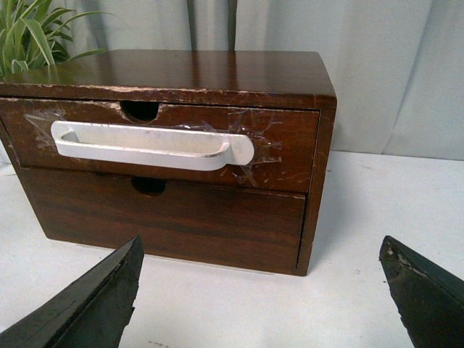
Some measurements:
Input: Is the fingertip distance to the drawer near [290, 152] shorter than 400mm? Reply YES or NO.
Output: YES
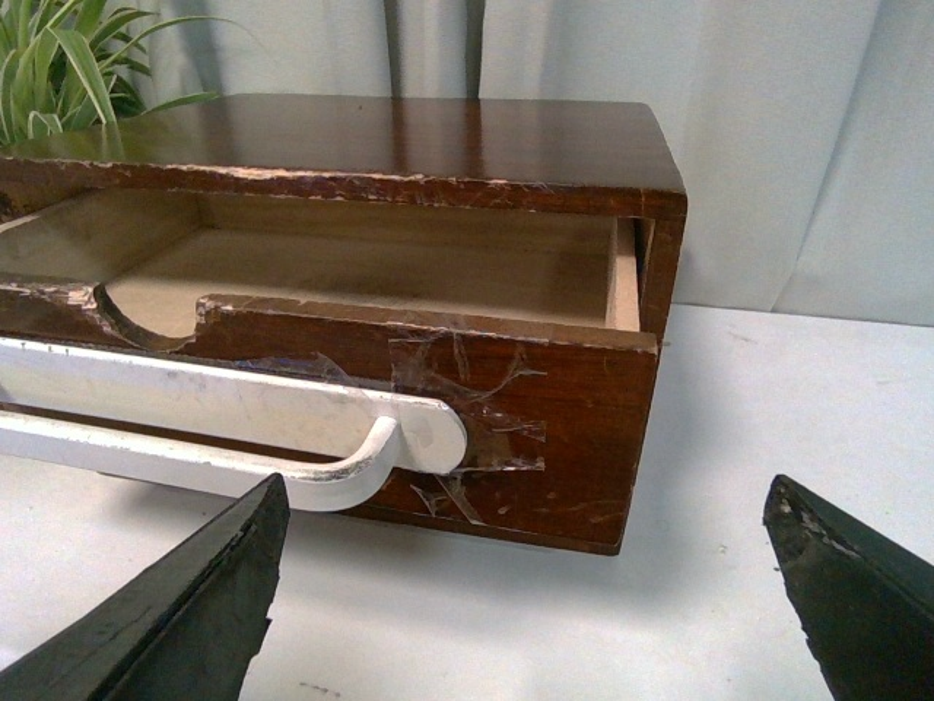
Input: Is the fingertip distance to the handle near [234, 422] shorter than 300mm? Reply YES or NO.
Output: YES
